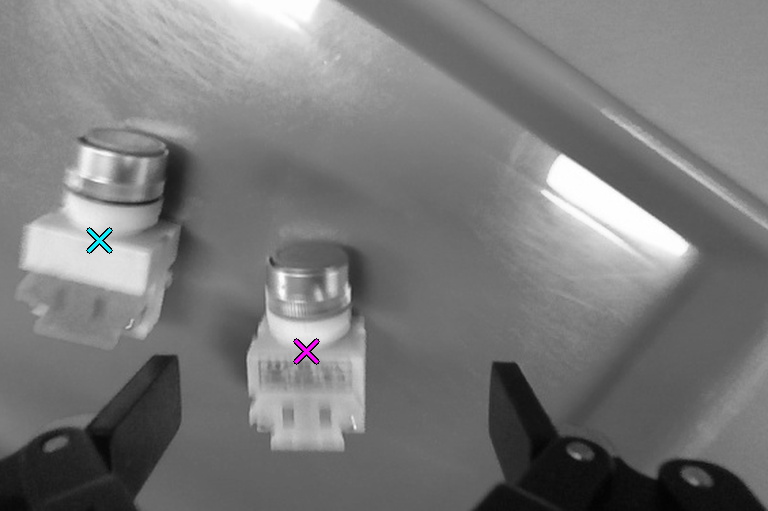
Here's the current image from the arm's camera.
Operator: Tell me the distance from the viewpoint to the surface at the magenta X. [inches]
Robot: 6.6 in
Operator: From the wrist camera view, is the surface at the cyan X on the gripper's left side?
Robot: Yes
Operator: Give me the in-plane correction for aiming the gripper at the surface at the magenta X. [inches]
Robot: 0.4 in left, 0.5 in up
